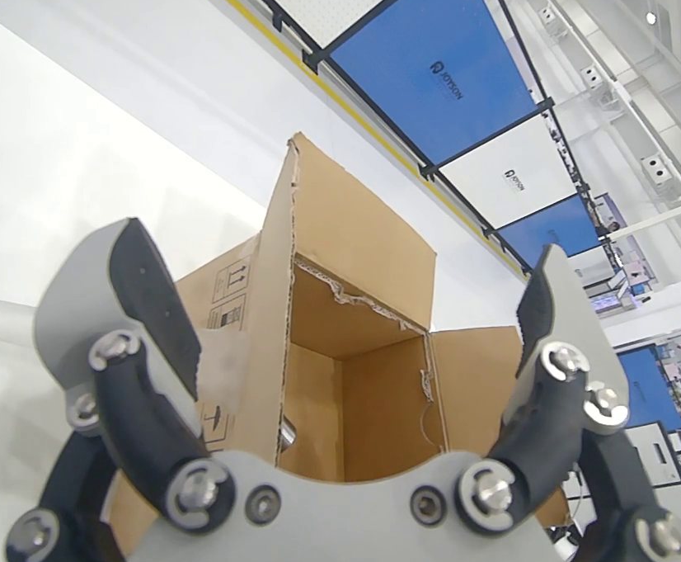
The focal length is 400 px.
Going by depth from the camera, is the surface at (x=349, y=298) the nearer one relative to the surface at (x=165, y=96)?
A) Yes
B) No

A) Yes

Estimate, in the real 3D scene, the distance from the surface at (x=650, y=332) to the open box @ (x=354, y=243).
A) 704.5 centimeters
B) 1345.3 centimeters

A) 704.5 centimeters

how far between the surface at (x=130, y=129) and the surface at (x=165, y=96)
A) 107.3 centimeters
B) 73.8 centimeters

A) 107.3 centimeters

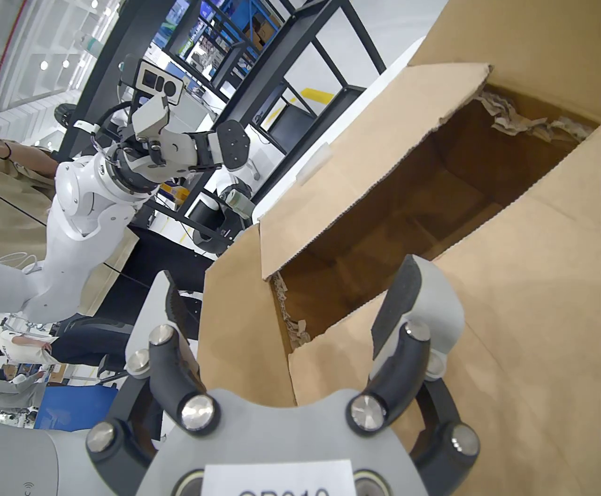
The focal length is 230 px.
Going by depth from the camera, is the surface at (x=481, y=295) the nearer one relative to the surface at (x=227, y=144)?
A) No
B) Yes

B) Yes

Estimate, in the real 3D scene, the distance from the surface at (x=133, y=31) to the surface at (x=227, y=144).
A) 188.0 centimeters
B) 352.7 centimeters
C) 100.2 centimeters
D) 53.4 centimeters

D) 53.4 centimeters

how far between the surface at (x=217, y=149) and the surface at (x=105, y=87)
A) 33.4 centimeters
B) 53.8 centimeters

B) 53.8 centimeters

